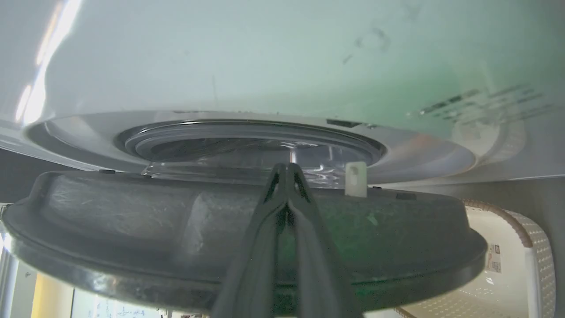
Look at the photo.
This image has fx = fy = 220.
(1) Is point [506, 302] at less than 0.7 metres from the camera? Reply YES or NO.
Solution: YES
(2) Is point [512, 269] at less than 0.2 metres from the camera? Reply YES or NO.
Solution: NO
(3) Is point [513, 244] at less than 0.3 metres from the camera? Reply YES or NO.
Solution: NO
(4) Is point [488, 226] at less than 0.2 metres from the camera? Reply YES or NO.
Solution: NO
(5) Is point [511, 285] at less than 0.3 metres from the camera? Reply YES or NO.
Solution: NO
